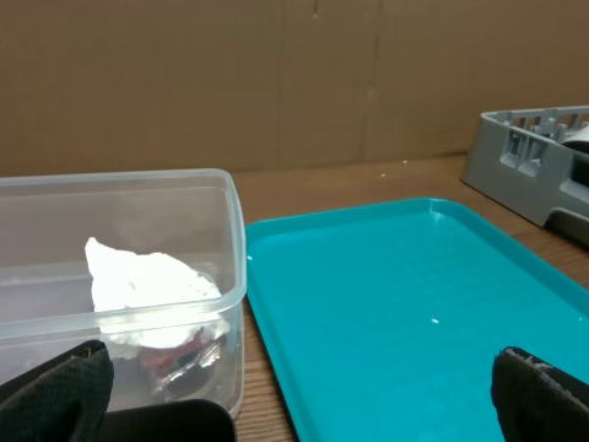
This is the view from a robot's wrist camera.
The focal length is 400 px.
Along the camera's viewing axis, the point at (246, 194) is 55 centimetres out.
The point at (323, 421) and the point at (454, 65) sit about 58 centimetres from each other.
The distance between the lens and the point at (437, 329) is 34 centimetres.
The camera depth at the point at (322, 270) is 40 centimetres.
From the lens, the point at (323, 421) is about 26 centimetres away.
Straight-line distance, the point at (246, 194) to the point at (322, 270): 20 centimetres.
